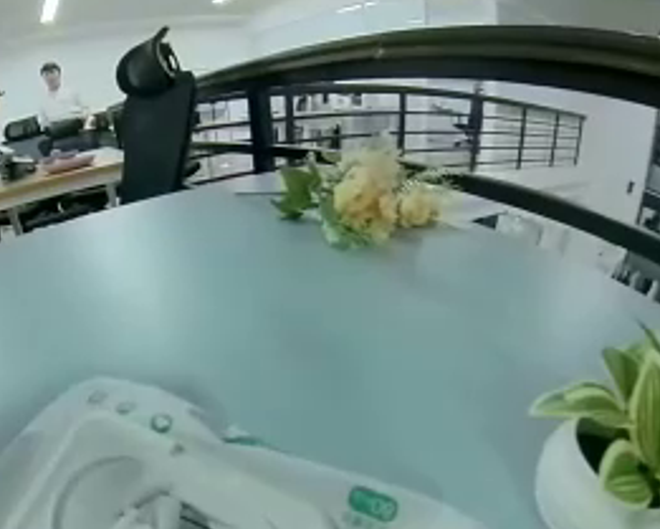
The pack near [87, 479] appears at a camera distance of 0.091 meters.
The vector from point [168, 401] to the pack near [87, 479] has a length of 0.044 meters.
Comparing point [514, 431] and point [312, 327], the smaller distance from the camera belongs to point [514, 431].
Relative to the camera, point [365, 373] sits at a depth of 0.231 meters.
Relative to the camera, point [31, 168] sits at a depth of 1.517 meters.
